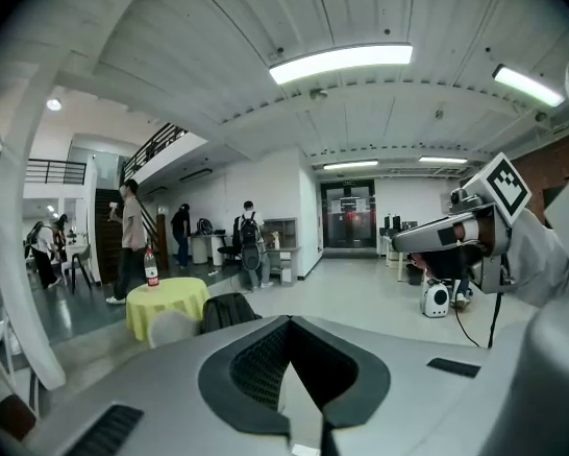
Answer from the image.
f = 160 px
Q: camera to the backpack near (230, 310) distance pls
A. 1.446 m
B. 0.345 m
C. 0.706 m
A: C.
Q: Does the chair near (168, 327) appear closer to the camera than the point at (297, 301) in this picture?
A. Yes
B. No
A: A.
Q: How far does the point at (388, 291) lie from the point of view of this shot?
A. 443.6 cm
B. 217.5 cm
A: B.
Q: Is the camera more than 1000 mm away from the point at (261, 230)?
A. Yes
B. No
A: A.
